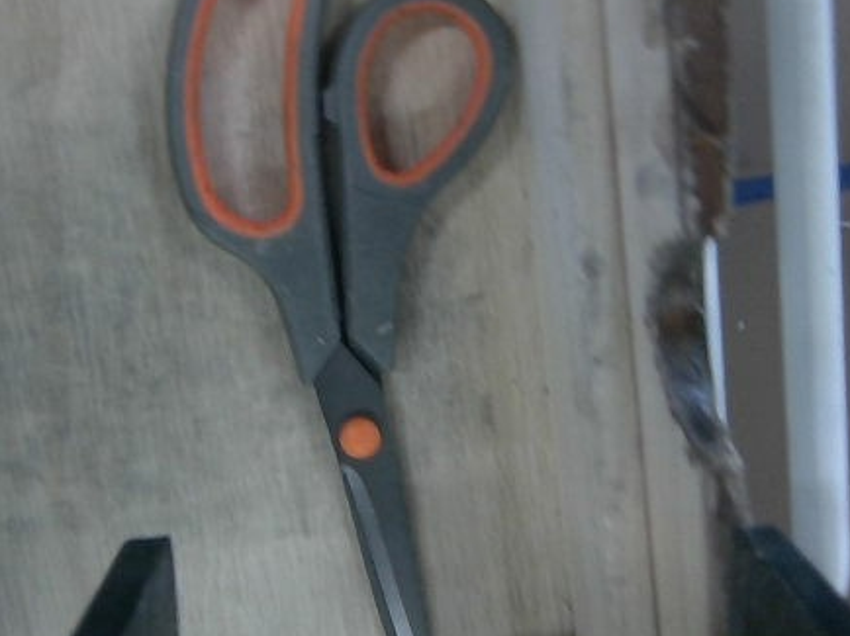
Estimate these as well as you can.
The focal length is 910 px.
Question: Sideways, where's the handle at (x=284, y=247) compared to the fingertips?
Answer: left 34mm

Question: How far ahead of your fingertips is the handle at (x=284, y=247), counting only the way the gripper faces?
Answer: 52mm

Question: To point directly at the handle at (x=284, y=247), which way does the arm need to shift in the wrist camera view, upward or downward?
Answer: up

